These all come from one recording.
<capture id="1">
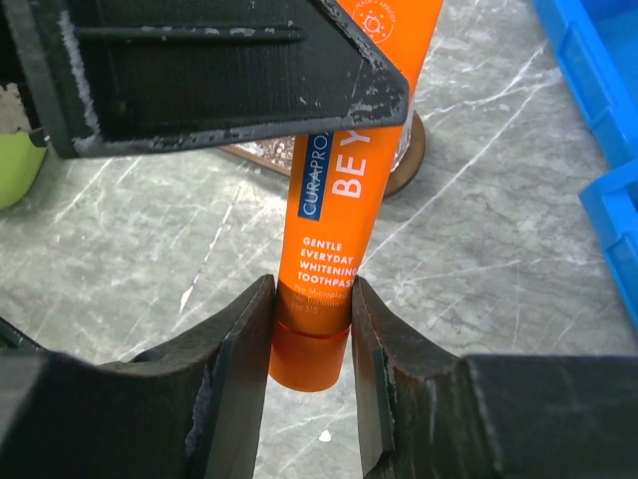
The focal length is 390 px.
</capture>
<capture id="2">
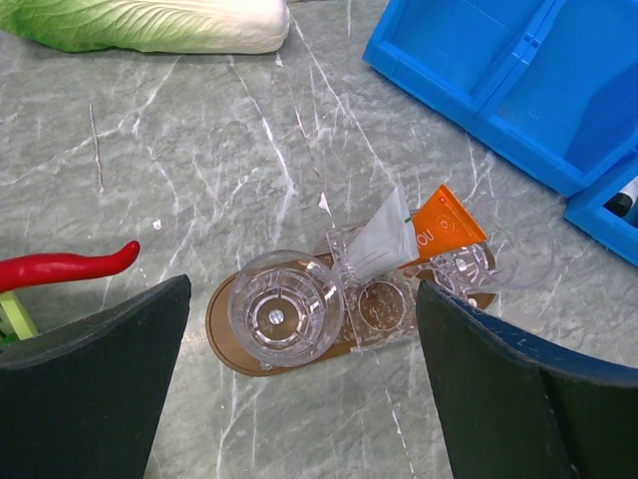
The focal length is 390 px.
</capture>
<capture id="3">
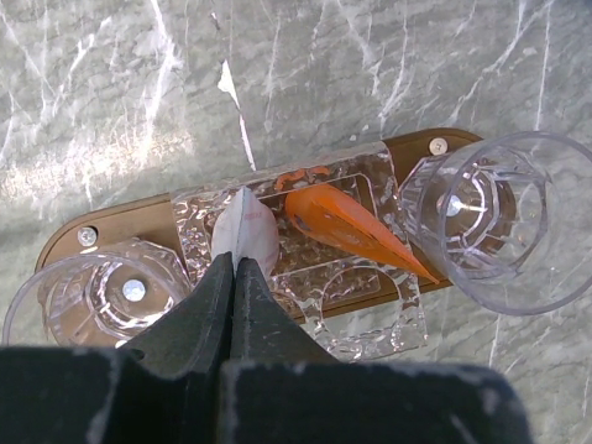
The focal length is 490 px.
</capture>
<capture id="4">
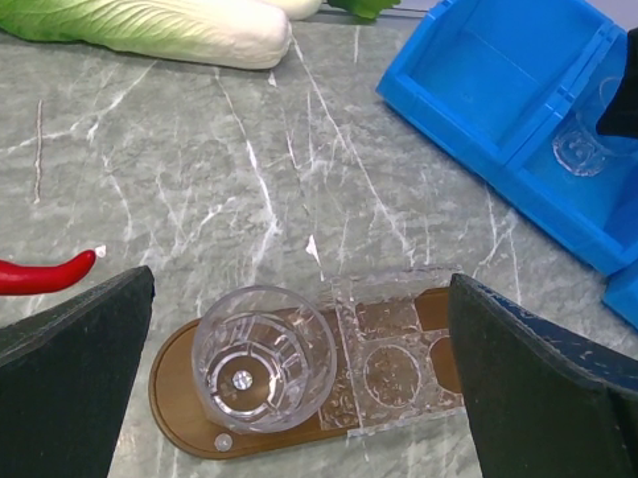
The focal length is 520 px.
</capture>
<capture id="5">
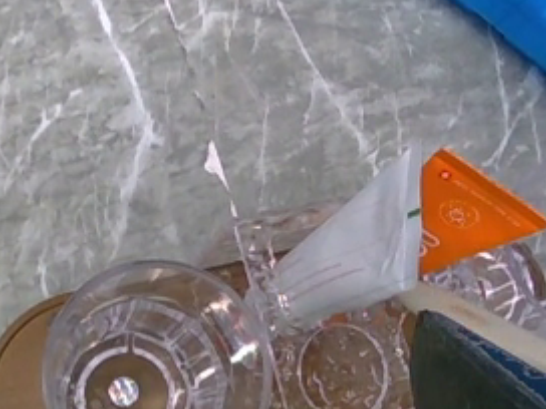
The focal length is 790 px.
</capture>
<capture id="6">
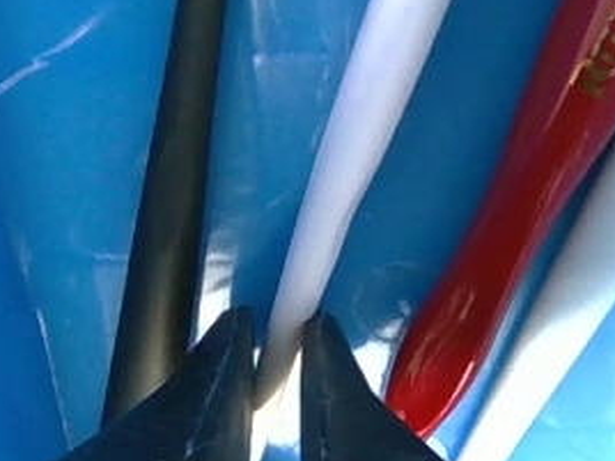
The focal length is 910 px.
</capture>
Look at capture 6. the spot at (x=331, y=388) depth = 106 millimetres
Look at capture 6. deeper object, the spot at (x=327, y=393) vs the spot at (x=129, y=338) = the spot at (x=129, y=338)
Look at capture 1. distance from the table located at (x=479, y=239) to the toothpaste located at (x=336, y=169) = 232 millimetres
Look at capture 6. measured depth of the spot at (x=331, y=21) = 126 millimetres
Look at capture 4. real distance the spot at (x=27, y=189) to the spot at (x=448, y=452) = 404 millimetres
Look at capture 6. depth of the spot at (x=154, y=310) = 136 millimetres
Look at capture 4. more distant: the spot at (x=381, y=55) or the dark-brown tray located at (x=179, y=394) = the spot at (x=381, y=55)
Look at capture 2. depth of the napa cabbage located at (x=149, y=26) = 406 millimetres
